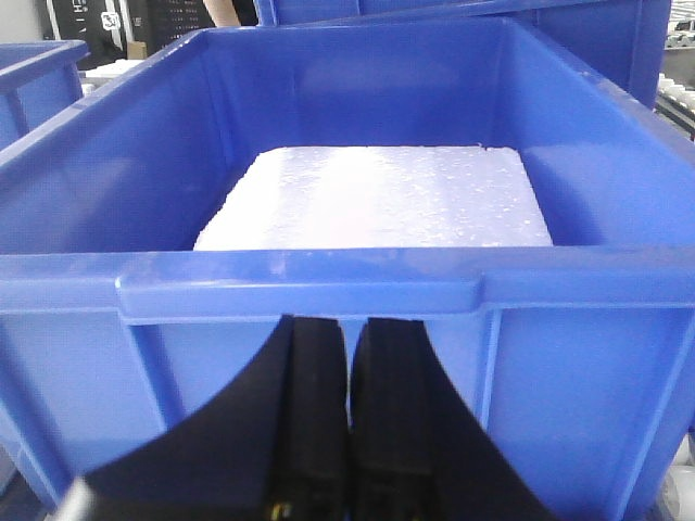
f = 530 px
Give the pixel coordinates of a white foam slab. [375, 197]
Estimate how far from the lens the blue crate at pixel [327, 293] is. about 16.8 centimetres
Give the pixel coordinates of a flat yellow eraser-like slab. flat yellow eraser-like slab not found
